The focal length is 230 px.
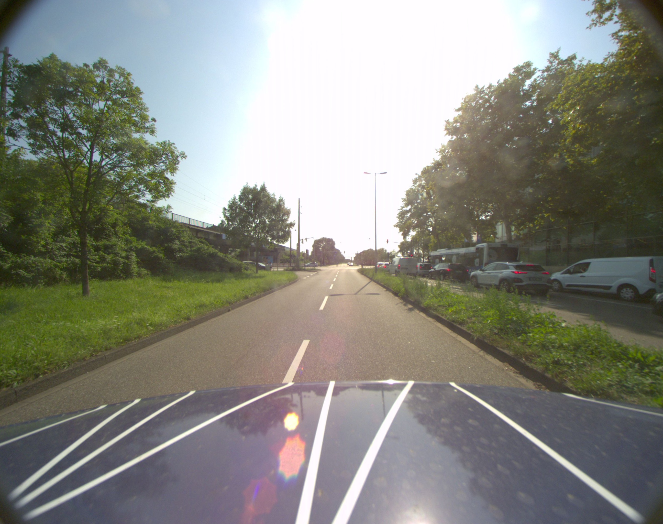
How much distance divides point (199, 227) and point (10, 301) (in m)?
32.1

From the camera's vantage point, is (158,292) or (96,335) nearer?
(96,335)

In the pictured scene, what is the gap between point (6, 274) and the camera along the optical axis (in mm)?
7345

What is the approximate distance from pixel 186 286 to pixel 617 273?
63.9 ft

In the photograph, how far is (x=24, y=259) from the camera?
878cm

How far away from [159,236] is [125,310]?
45.9ft

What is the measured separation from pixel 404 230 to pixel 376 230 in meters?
17.9

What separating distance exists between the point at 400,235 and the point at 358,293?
29483 mm

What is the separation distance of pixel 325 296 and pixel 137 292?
7.70 metres

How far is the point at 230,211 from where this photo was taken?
66.2 feet

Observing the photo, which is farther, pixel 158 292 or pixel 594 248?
pixel 594 248

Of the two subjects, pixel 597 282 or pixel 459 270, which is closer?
pixel 597 282

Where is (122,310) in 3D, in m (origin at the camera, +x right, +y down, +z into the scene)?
(-6.31, 1.36, 6.98)

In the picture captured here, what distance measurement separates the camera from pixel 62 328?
533 centimetres

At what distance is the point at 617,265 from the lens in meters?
9.68

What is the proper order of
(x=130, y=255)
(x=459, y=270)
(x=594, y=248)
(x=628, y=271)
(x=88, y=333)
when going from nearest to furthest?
(x=88, y=333), (x=628, y=271), (x=130, y=255), (x=459, y=270), (x=594, y=248)

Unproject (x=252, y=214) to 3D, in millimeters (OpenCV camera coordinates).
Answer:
(-7409, -4641, 21523)

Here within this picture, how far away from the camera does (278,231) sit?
20.6 m

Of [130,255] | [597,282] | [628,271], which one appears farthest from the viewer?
[130,255]

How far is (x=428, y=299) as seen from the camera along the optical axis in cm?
755

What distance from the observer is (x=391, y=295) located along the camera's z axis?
36.5 ft

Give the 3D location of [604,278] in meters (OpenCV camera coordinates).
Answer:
(11.71, 0.59, 10.05)

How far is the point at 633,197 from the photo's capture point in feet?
36.5
